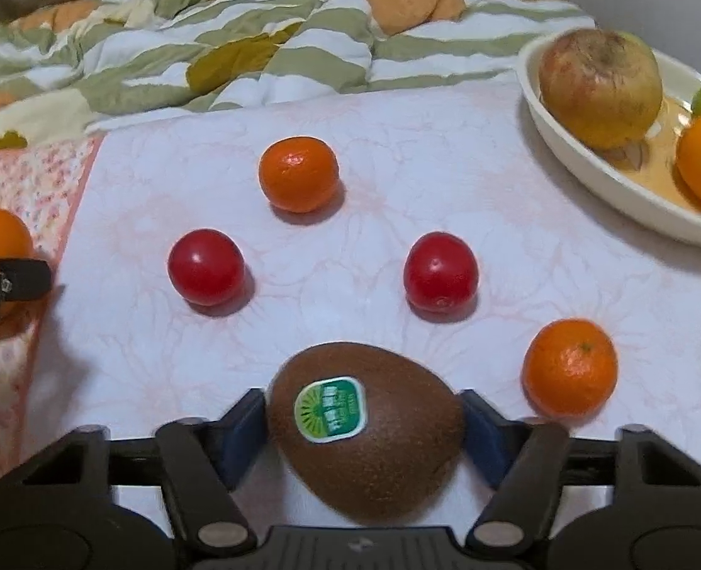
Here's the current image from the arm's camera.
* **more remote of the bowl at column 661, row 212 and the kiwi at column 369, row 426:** The bowl
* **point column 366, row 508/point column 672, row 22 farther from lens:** Point column 672, row 22
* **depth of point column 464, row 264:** 18 cm
